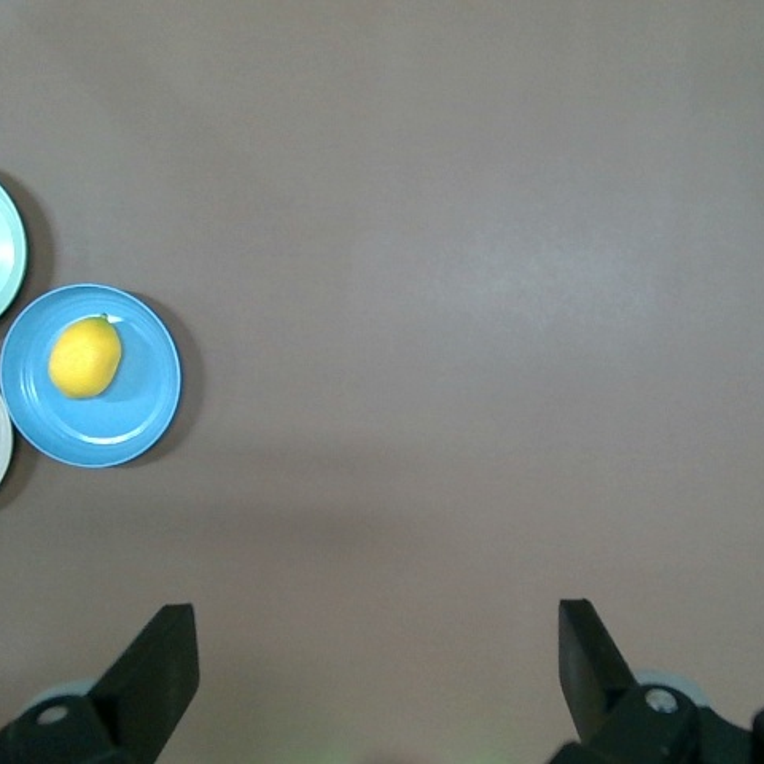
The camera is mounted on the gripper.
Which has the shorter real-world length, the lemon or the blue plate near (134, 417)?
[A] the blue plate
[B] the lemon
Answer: [B]
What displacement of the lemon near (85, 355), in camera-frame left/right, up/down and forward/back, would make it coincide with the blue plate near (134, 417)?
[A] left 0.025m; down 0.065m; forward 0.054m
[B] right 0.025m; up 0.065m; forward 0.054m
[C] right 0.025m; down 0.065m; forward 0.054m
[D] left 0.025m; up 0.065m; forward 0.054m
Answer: [C]
